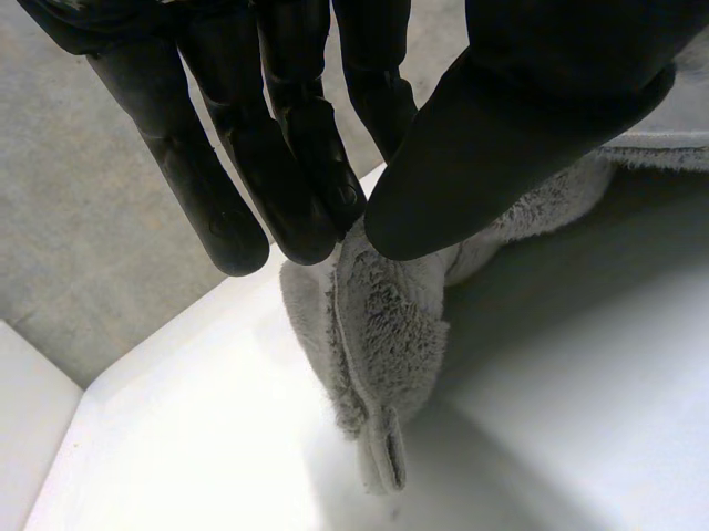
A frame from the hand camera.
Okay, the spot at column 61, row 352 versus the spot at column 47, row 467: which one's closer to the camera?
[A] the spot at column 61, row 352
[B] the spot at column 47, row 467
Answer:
B
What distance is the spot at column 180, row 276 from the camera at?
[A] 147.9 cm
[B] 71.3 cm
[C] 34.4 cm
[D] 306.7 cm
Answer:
B
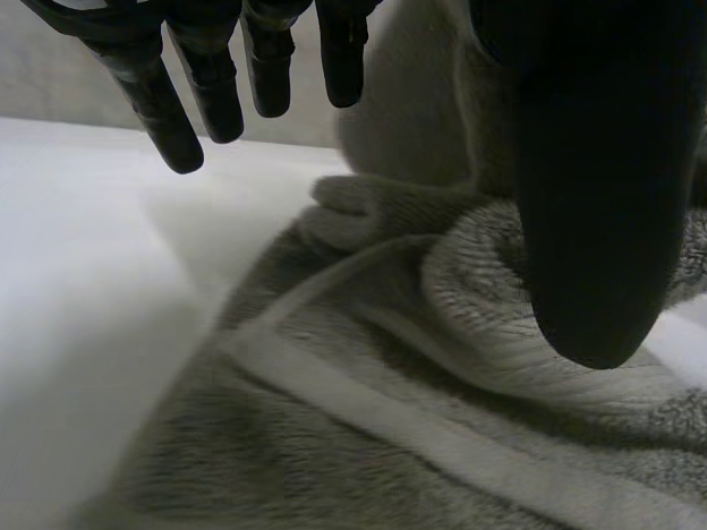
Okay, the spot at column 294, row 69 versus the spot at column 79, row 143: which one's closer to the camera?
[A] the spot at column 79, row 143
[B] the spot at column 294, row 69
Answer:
A
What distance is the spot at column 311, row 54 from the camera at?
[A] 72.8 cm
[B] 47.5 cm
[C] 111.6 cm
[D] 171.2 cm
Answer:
A
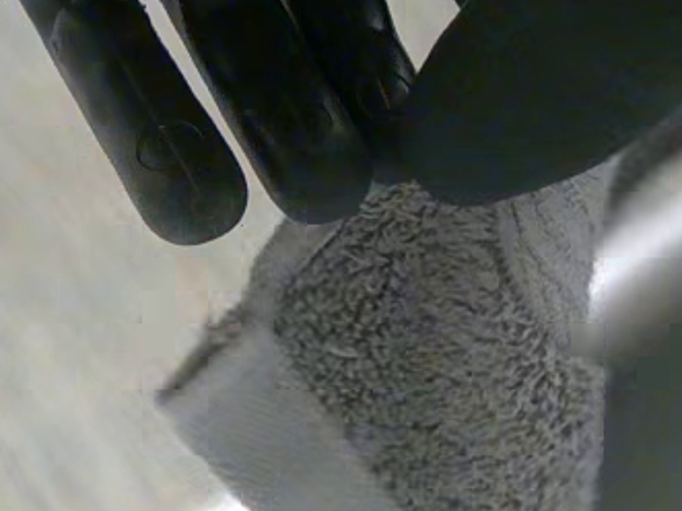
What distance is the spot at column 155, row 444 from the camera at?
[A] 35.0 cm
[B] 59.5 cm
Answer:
B
